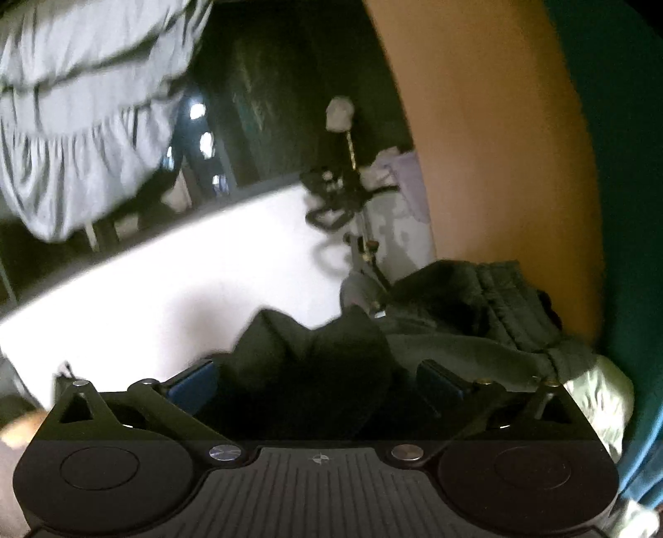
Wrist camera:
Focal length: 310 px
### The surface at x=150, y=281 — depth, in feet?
4.5 ft

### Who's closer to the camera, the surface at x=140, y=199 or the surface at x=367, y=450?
the surface at x=367, y=450

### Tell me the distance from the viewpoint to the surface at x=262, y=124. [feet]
5.0 ft

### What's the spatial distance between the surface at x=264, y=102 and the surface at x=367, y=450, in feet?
6.0 ft

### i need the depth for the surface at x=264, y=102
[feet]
4.9 ft

